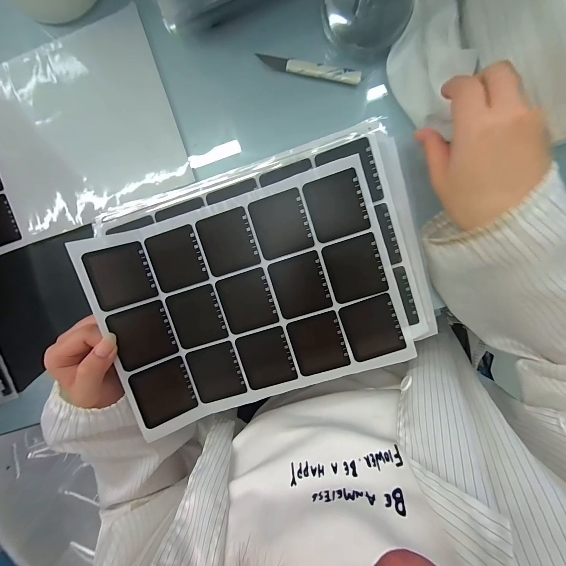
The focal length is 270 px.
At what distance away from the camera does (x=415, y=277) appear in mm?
249

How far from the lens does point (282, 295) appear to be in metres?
0.257

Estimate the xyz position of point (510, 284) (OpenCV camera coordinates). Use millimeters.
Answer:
(179, 1, 213)

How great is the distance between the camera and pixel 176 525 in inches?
8.61

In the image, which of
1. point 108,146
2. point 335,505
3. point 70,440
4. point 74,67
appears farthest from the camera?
point 108,146

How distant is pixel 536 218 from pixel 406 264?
9.1cm

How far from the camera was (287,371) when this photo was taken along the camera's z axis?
0.866 ft

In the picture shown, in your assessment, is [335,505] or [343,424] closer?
[335,505]

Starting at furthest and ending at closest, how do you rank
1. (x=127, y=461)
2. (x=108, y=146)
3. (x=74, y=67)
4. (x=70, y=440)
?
1. (x=108, y=146)
2. (x=74, y=67)
3. (x=127, y=461)
4. (x=70, y=440)

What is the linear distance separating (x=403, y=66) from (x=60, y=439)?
46.6cm

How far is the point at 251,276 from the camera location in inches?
10.10

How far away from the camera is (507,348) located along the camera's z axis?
11.36 inches

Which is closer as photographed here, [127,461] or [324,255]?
[324,255]

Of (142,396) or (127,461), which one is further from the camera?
(127,461)

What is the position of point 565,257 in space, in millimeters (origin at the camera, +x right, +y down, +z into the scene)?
(201, -18, 192)

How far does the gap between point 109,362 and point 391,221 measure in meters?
0.280

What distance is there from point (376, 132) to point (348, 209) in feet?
0.229

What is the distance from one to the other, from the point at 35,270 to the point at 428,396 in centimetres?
51.1

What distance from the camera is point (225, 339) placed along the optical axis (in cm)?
26.4

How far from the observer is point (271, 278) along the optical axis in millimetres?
256

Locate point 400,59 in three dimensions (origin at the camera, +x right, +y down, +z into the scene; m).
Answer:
(0.114, -0.216, 0.262)

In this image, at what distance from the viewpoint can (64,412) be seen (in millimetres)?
239

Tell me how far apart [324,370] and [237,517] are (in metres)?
0.136
